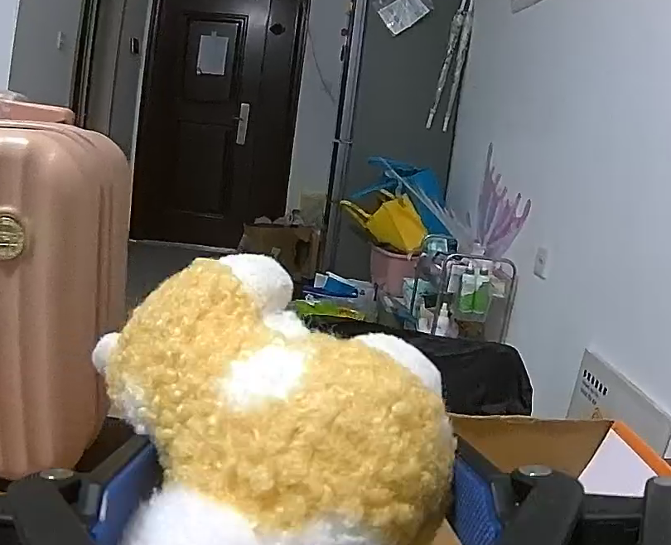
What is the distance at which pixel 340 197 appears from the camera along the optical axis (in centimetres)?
290.2

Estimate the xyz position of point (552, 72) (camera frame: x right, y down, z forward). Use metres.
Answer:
(0.690, -0.634, 1.814)

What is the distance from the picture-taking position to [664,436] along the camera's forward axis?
105.1cm

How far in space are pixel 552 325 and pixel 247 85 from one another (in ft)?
11.244

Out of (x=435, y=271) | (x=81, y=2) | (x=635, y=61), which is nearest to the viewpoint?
(x=635, y=61)

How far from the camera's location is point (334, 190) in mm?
2924

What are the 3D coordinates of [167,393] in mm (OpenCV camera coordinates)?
(-36, 26, 128)

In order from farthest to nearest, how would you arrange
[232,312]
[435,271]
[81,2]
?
[81,2] > [435,271] > [232,312]

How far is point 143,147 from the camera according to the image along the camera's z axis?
4.465m

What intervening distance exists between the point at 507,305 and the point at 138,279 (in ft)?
7.740

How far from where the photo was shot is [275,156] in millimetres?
4598

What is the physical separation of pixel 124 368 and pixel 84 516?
0.046 metres

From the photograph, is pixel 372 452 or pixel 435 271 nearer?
pixel 372 452

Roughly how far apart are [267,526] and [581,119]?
1718mm

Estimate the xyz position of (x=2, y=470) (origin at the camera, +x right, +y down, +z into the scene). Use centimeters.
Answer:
(-21.5, 12.8, 34.6)

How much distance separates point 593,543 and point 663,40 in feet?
4.637

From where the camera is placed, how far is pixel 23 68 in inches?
92.74

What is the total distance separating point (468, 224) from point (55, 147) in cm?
233.2

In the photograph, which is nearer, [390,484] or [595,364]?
[390,484]

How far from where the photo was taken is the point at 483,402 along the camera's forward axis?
1.136m

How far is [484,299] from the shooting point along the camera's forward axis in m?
1.854

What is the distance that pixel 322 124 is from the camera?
457.2cm
